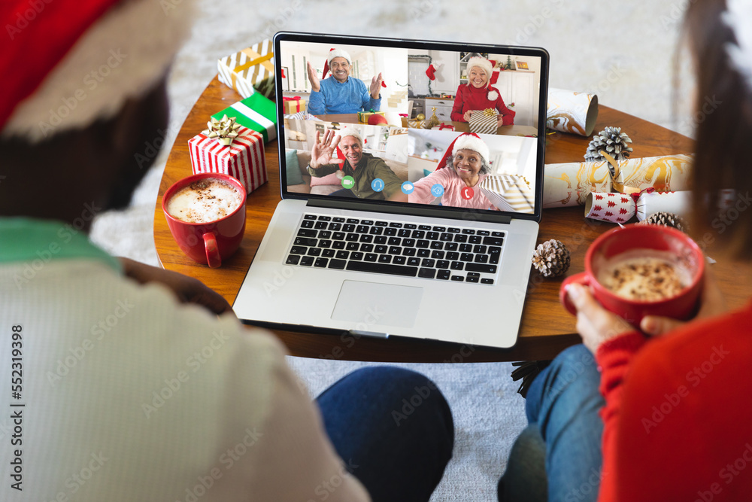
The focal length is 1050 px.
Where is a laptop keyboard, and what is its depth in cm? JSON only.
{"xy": [398, 248], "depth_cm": 137.2}
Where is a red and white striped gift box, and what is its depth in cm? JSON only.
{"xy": [231, 157], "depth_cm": 141.9}
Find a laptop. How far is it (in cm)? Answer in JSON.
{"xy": [401, 190], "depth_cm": 141.8}
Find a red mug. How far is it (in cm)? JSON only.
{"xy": [635, 242], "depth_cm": 108.1}
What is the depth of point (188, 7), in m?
0.949
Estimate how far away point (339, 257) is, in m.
1.363
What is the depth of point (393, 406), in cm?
125.2
